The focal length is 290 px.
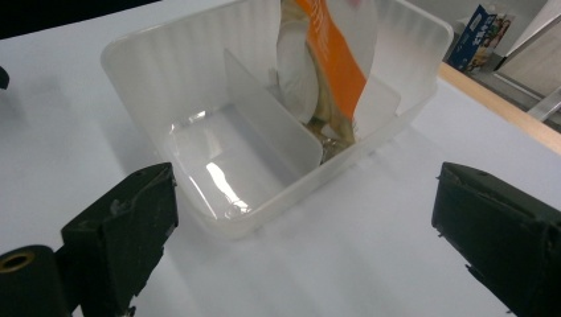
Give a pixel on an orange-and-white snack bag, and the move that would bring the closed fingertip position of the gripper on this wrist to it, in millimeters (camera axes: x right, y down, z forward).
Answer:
(324, 60), offset (18, -66, 55)

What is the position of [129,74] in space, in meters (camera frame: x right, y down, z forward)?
(-0.107, -0.060, 0.203)

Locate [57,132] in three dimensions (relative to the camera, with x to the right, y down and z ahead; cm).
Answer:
(-20.2, -2.4, 26.0)

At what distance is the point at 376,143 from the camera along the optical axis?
241 mm

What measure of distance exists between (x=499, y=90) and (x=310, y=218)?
148.2 cm

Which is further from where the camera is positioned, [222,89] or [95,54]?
[95,54]

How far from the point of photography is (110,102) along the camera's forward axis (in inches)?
11.18

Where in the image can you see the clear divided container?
(265, 132)

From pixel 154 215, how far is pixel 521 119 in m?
0.396

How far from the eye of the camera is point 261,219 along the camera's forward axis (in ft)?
0.647

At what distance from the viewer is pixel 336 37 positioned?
0.149 m

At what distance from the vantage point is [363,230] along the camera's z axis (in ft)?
0.717

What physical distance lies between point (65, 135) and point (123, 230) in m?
0.255

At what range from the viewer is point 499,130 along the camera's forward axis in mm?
283

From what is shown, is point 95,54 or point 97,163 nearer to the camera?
point 97,163

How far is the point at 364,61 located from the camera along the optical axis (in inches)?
5.26

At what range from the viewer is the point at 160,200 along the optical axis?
0.259 feet

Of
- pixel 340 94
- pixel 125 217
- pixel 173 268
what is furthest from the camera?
pixel 173 268

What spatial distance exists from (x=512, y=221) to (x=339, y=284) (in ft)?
0.499
